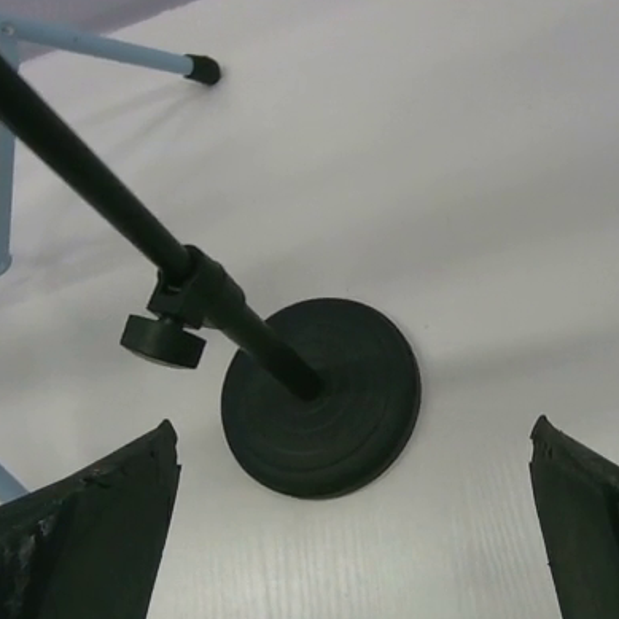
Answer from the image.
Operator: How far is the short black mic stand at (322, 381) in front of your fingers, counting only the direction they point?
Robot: approximately 128 mm
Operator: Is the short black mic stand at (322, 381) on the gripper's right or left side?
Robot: left
